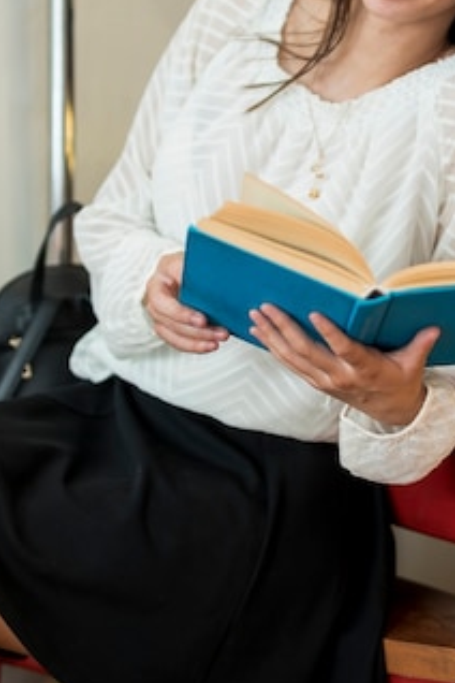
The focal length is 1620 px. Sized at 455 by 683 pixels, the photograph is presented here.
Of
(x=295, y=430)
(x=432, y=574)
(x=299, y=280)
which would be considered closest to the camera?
(x=299, y=280)

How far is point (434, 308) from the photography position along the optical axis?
141 cm

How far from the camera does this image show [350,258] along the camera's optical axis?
140 centimetres

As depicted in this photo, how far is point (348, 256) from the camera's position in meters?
1.40

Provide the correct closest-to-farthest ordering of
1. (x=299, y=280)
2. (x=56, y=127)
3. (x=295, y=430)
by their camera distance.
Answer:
1. (x=299, y=280)
2. (x=295, y=430)
3. (x=56, y=127)

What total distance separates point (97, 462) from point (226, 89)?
1.51 ft

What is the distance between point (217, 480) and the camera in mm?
1736

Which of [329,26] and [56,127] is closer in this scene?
[329,26]

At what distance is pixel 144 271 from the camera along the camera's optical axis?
179cm

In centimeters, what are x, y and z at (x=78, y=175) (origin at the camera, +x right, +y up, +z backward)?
(-22, 25, -242)

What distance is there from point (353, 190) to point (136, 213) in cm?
30

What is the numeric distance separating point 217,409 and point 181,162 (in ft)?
0.96

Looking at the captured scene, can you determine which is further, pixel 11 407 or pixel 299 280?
pixel 11 407

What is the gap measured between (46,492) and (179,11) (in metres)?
1.08

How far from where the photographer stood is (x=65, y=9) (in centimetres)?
221

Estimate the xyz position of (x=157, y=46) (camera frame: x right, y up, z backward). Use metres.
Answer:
(-0.11, 0.46, -2.49)

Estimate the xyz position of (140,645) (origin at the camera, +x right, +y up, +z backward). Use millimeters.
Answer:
(-89, -309, -1677)

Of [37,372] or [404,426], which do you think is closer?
[404,426]

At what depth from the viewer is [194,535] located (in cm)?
169

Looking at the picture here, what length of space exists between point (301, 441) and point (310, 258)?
42cm

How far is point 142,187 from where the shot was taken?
6.35 feet

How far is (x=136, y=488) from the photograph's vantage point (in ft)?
5.56

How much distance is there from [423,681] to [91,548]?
396 mm
